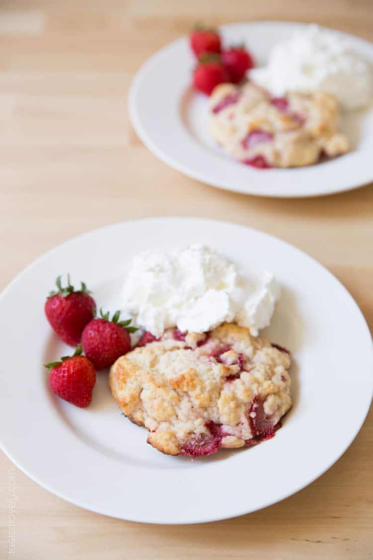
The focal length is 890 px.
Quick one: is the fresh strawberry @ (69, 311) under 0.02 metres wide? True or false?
false
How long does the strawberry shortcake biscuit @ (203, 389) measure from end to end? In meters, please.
0.101 metres
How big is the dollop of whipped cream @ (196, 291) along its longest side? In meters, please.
0.094 metres
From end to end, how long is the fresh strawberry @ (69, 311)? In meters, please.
0.043 metres
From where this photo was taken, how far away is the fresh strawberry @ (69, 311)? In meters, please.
0.537 metres
